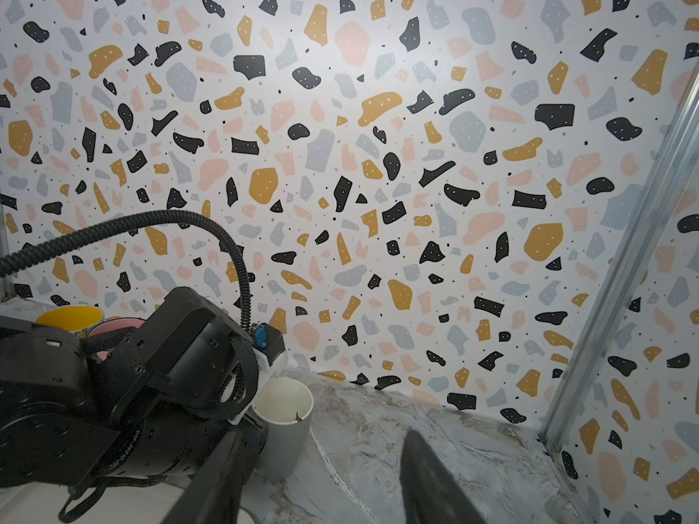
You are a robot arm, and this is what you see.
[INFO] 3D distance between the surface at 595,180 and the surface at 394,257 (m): 0.338
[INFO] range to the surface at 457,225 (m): 0.589
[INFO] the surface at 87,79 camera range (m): 0.557
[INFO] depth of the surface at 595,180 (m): 0.557
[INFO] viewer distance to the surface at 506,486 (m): 0.506
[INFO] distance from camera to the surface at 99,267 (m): 0.654
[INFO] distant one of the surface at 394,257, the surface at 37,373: surface at 394,257
